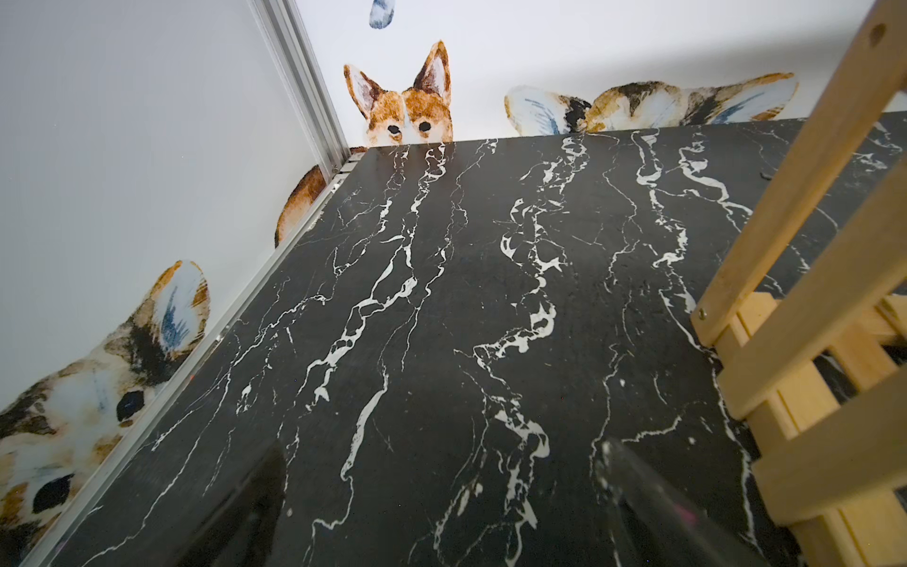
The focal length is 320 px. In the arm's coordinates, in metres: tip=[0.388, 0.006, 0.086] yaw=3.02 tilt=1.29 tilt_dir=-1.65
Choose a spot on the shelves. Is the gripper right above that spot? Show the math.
Shelves: pixel (808, 343)
Going straight down, the gripper lands at: (469, 519)
Error right in the image ≈ 0.132 m
Error up in the image ≈ 0.033 m
Image right, in the arm's axes = (cos(yaw), sin(yaw)) = (cos(3.02), sin(3.02)) = (-0.993, 0.121)
Image up, in the arm's axes = (-sin(yaw), cos(yaw)) = (-0.121, -0.993)
Move = error right * image right + error up * image up = 0.132 * (-0.993, 0.121) + 0.033 * (-0.121, -0.993) = (-0.135, -0.017) m
Goal = tip + move = (0.388, 0.006) + (-0.135, -0.017) = (0.253, -0.011) m
Length of the move = sqrt((-0.135)^2 + (-0.017)^2) = 0.136 m
Lined up (within 0.02 m)? 0.136 >= 0.02, so no
